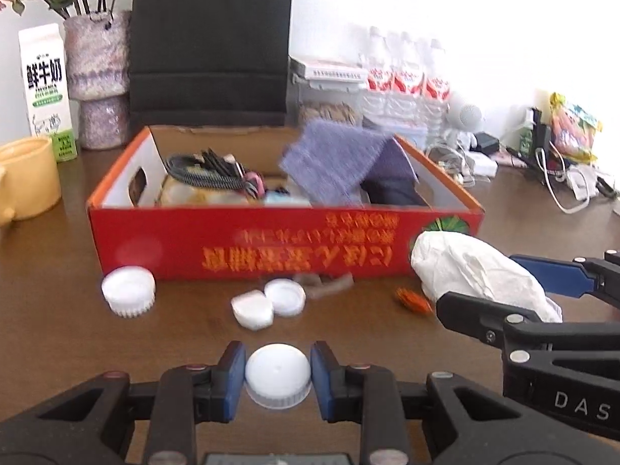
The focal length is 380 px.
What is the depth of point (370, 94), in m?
0.61
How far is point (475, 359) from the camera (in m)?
0.25
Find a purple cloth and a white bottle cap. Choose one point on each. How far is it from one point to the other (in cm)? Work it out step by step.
Purple cloth: at (332, 156), depth ~ 32.9 cm
White bottle cap: at (288, 298), depth ~ 28.0 cm
Difference across the image ~ 12.8 cm
Depth difference = 32.9 - 28.0 = 4.9 cm
Straight-line distance = sqrt(difference across the image**2 + depth difference**2) = sqrt(12.8**2 + 4.9**2) = 13.7 cm
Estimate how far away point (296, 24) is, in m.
0.58
